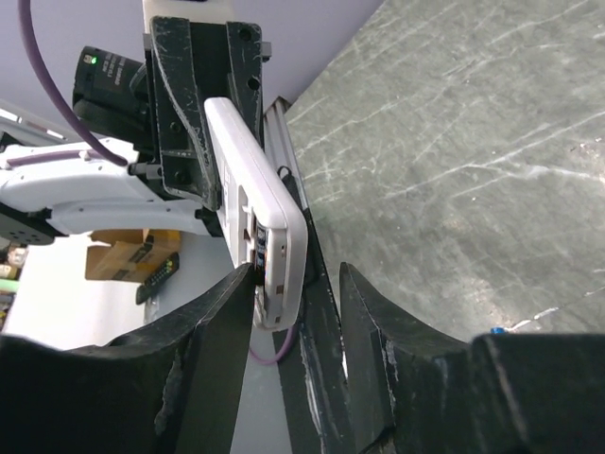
> The spot at (487, 105) — depth (mm)? Leave out the unit.
389
> The spot at (85, 18) to the spot at (253, 296), how far (mm)? Leave out the unit.
639
> Can you tell if the spot at (85, 18) is more than 280 mm away from the camera? Answer yes or no.
yes
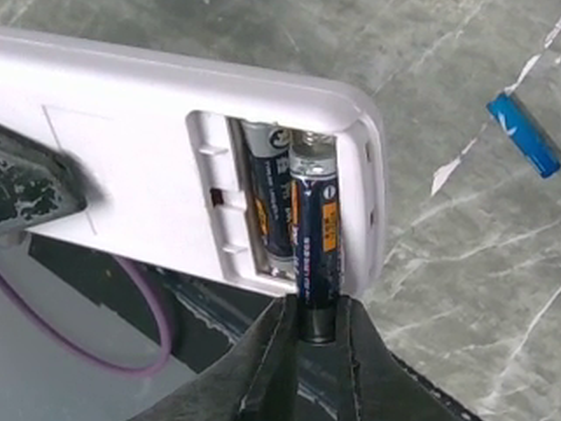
> The spot at (133, 77) — depth (mm)? Leave out the unit.
132
> The spot at (44, 285) to the spot at (149, 364), how far (mm)? Leave out the unit.
97
> Can you tell if the spot at (546, 297) is more than 500 mm away from the camera? Answer yes or no.
no
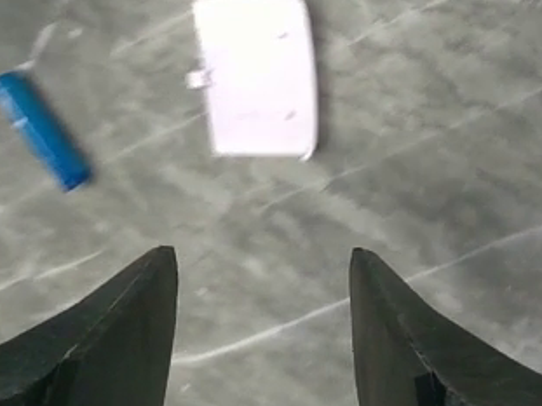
> The spot at (277, 243) — depth (mm)? Leave out the unit.
225
> The spot at (490, 307) to the spot at (277, 243), how far (mm)? Leave out the unit.
70
> Can you tell if the spot at (426, 176) is more than 470 mm away from the camera? Answer yes or no.
no
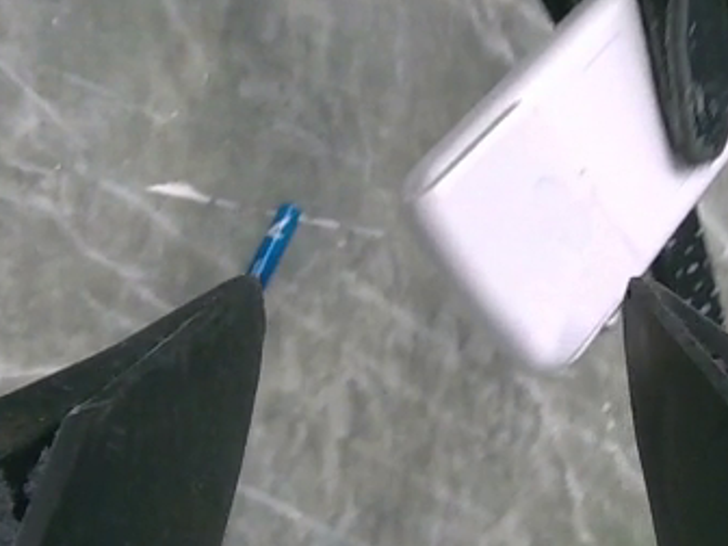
> The spot at (70, 469) — depth (mm)? Leave out the unit.
88
> The spot at (527, 282) to the spot at (412, 42), how far (mm)? Leave out the unit.
281
> Can you tell if the spot at (445, 263) is more than 400 mm away from the camera? Answer yes or no.
no
